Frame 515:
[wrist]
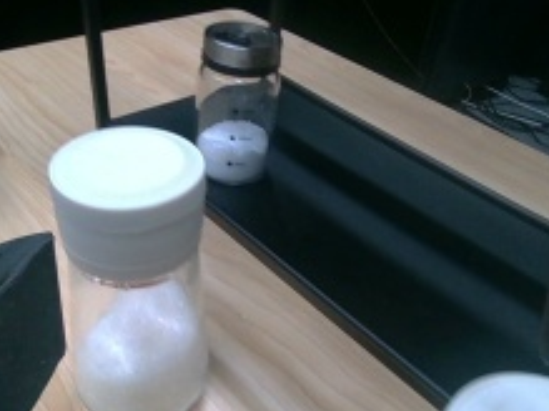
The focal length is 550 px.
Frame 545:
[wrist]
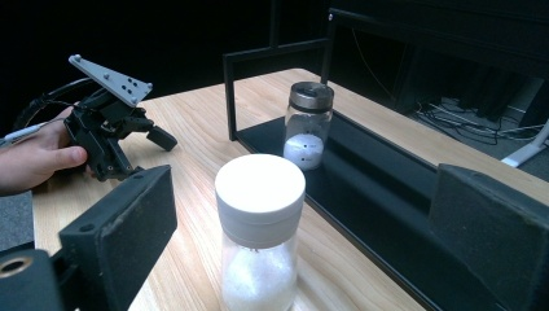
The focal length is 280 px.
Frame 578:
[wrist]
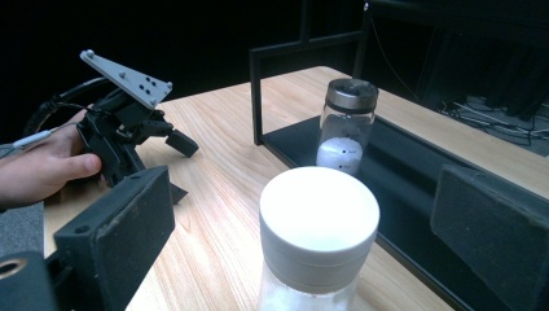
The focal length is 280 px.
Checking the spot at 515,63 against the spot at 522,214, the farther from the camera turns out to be the spot at 515,63.
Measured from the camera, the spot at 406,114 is 479 millimeters away.
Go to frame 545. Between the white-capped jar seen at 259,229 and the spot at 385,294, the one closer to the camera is the white-capped jar seen at 259,229.
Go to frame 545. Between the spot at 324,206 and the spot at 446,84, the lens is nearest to the spot at 324,206.
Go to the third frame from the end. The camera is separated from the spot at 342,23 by 1940 millimeters.
